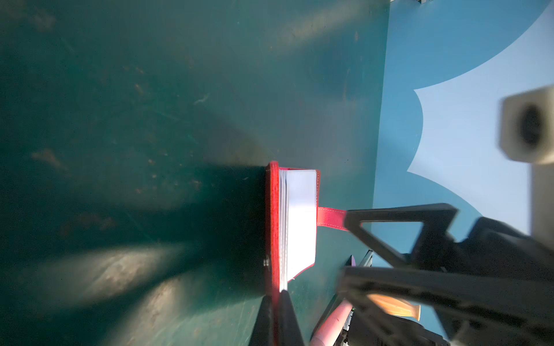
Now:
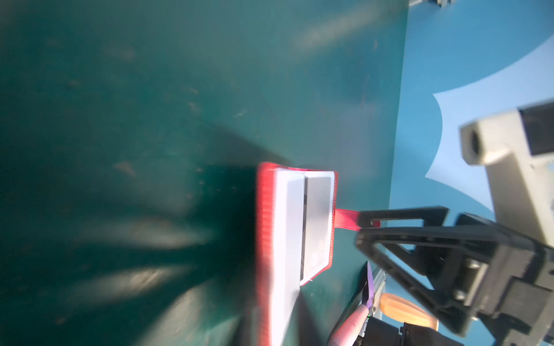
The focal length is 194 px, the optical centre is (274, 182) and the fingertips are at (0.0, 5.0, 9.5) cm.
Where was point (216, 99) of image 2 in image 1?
[170, 82]
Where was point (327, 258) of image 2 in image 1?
[311, 259]
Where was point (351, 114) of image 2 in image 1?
[331, 108]
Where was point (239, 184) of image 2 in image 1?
[203, 179]
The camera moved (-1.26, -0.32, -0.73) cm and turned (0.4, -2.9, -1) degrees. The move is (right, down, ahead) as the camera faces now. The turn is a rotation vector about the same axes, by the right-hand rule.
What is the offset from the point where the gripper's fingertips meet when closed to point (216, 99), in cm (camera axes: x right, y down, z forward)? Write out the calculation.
Match in image 1: (170, 82)
Lens distortion: small
With the camera's turn undone = (170, 82) rotated by (-0.4, 2.9, 1) degrees = (184, 85)
Disparity in x = 184 - 216 = -32 px
Pixels from centre = 184 - 274 = -90 px
Depth = (focal length * move right - pixels from centre * move ahead) / disparity = (194 * (-1.26) - (-90) * (-0.73)) / (-32) = (-244.44 - 65.7) / (-32) = -310.14 / (-32) = 9.7 cm
Right of the camera ~ -2.9 cm
Down from the camera ~ -3.9 cm
From the fingertips = (right, down, depth) - fingertips = (-2.9, -3.9, 9.7) - (0.0, 5.0, 9.5) = (-2.9, -8.9, 0.2) cm
Between the fingers? no
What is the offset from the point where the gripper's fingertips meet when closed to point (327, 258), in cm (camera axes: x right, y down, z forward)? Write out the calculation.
Match in image 1: (311, 259)
Lens distortion: small
With the camera's turn undone = (311, 259) rotated by (-0.4, 2.9, 1) degrees = (320, 262)
Disparity in x = 320 - 327 = -7 px, too small to triangulate
Depth ~ 20.6 cm
Right of the camera ~ 5.7 cm
Down from the camera ~ 7.6 cm
From the fingertips = (right, down, depth) - fingertips = (5.7, 7.6, 20.6) - (0.0, 5.0, 9.5) = (5.7, 2.6, 11.1) cm
Between the fingers? no
